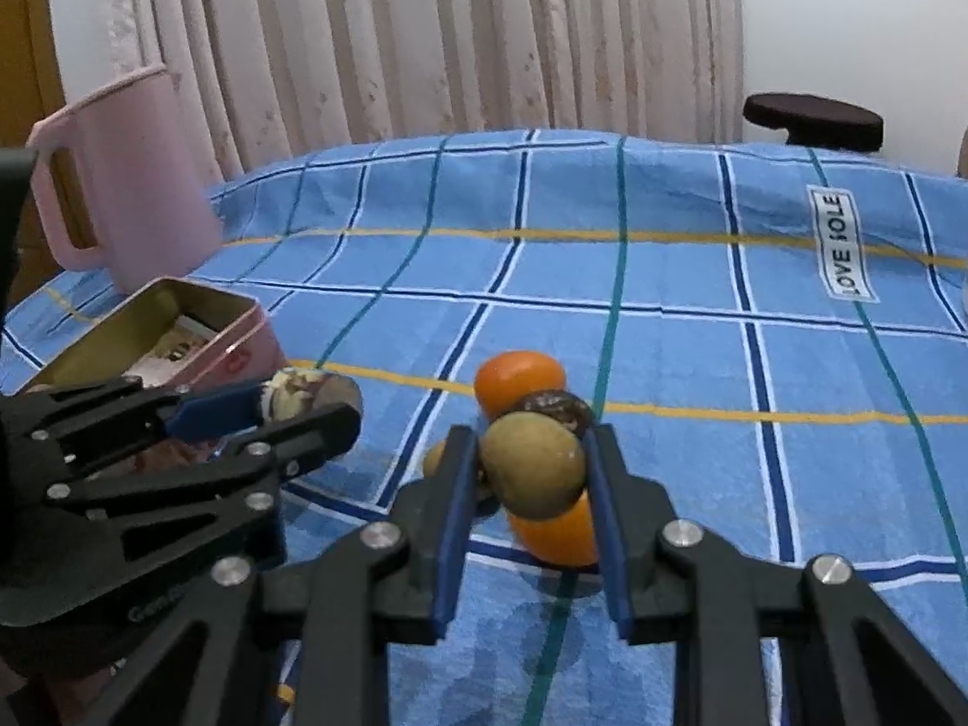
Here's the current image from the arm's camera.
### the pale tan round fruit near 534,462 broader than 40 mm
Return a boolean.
False

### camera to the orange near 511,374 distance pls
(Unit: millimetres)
Roughly 204 mm.

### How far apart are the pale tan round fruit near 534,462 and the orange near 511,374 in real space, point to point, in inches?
Roughly 3.8 in.

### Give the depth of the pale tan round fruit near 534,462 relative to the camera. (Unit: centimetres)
Roughly 10.9 cm.

